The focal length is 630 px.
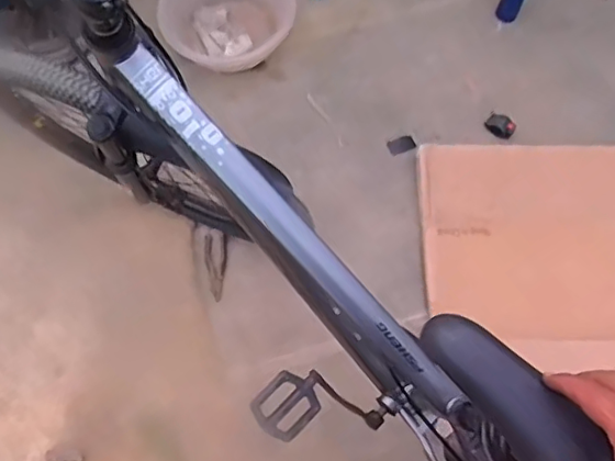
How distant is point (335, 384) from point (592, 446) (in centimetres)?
87.3

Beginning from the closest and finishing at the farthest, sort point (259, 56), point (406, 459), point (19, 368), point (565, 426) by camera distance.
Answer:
point (565, 426) < point (406, 459) < point (19, 368) < point (259, 56)

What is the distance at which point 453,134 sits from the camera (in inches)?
61.23

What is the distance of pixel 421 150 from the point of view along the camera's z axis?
147.6 centimetres

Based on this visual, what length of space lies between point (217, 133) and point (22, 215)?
0.967m

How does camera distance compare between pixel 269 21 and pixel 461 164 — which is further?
pixel 269 21

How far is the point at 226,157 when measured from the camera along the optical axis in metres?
0.669

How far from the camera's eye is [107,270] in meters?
1.438

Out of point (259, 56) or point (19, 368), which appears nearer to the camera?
point (19, 368)

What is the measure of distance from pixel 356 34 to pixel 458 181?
0.529 m

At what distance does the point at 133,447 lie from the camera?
4.047 ft

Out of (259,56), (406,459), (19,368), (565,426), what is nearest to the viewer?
(565,426)

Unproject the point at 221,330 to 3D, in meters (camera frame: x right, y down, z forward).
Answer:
(-0.187, 0.220, 1.351)

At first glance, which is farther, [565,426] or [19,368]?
[19,368]

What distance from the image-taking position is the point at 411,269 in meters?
1.375

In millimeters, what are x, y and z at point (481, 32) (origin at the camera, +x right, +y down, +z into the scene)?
(459, -517, 1693)

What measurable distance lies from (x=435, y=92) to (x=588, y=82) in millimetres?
392

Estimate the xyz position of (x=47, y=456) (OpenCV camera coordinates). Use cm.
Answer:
(-51.5, 44.8, 121.6)

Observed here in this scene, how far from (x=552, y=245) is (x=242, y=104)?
78.8cm

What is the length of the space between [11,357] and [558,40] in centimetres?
152.1

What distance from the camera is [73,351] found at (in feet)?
4.425

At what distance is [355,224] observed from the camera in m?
1.402

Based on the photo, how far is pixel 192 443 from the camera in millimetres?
1234
